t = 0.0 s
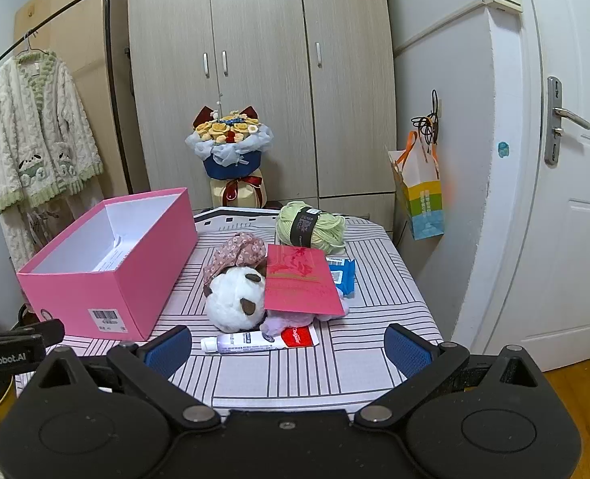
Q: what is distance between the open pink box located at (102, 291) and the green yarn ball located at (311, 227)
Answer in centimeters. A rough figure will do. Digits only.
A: 33
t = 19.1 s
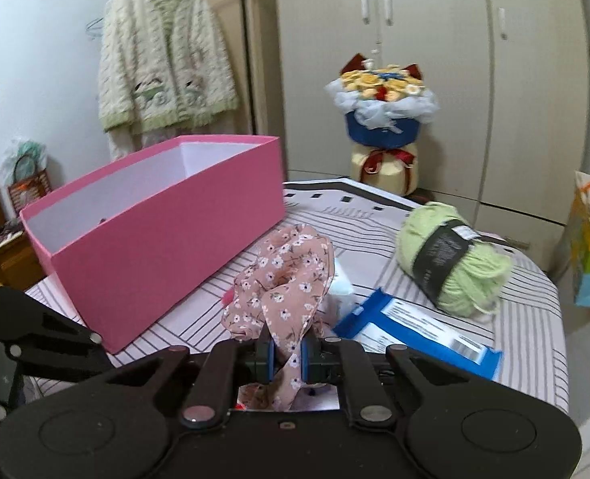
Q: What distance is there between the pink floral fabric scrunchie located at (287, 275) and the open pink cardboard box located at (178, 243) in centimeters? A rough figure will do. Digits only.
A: 16
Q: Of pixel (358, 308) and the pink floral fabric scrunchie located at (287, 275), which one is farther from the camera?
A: pixel (358, 308)
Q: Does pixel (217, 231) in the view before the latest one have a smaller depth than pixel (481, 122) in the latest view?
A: Yep
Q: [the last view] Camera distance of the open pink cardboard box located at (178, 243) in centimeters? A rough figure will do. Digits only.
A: 26
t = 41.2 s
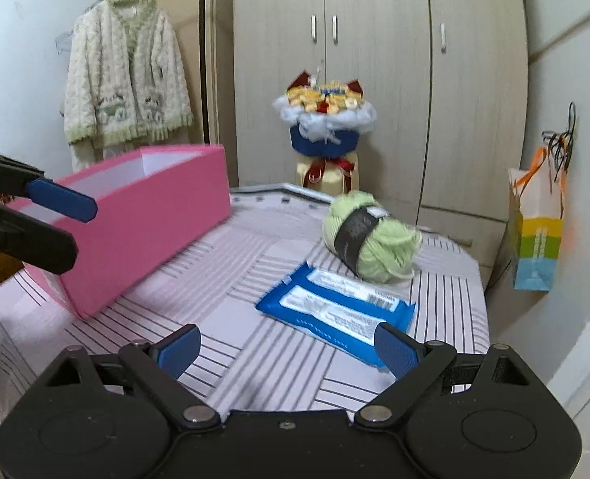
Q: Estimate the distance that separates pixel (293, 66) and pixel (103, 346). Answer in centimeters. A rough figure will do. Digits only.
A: 102
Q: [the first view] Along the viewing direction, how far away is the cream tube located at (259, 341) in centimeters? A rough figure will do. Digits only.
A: 32
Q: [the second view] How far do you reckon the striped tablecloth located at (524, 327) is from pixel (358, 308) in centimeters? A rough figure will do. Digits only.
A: 18
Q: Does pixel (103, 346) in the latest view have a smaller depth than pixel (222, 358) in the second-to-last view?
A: Nope
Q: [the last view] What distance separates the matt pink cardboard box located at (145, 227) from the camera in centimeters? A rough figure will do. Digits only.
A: 31
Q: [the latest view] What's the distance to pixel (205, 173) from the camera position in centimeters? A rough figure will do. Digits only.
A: 39
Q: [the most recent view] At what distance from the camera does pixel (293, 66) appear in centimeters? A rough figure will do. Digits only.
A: 94
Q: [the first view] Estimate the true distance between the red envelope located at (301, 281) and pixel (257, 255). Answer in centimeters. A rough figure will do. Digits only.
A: 6
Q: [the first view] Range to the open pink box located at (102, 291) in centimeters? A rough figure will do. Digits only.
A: 29
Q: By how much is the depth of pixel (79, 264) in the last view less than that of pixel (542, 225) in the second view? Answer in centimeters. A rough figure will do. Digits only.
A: 52
